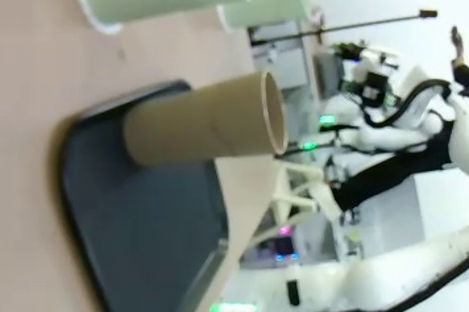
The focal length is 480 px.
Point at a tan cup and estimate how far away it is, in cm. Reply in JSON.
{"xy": [228, 119], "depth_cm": 45.0}
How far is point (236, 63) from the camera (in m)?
0.927
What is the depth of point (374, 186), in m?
2.329
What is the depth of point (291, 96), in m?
2.669
